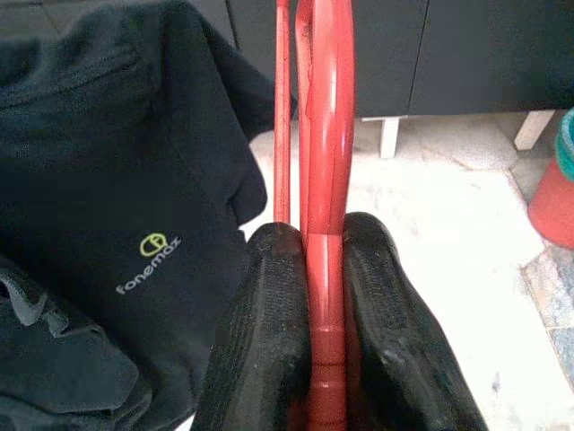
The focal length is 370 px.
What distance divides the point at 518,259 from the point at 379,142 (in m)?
0.502

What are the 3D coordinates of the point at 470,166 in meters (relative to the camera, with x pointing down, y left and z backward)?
(-0.139, -0.512, -1.031)

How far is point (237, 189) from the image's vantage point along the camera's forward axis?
36.5 centimetres

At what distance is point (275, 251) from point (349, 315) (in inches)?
0.75

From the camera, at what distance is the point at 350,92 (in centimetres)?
7.2

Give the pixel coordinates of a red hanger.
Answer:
(324, 162)

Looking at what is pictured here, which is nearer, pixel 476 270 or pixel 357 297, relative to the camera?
pixel 357 297

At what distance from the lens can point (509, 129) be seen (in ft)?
3.598

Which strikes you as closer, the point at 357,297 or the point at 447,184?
the point at 357,297

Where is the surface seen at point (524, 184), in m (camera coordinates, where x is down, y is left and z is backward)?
(-0.084, -0.633, -0.978)

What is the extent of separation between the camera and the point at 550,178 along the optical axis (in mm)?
805

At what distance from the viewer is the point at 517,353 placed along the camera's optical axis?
0.739m

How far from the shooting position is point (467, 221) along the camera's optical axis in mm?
932

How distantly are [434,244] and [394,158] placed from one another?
304 mm

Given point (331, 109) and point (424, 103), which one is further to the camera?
point (424, 103)

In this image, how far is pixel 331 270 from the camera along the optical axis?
0.241 feet

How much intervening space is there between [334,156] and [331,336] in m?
0.035

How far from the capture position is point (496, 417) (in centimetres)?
67.8
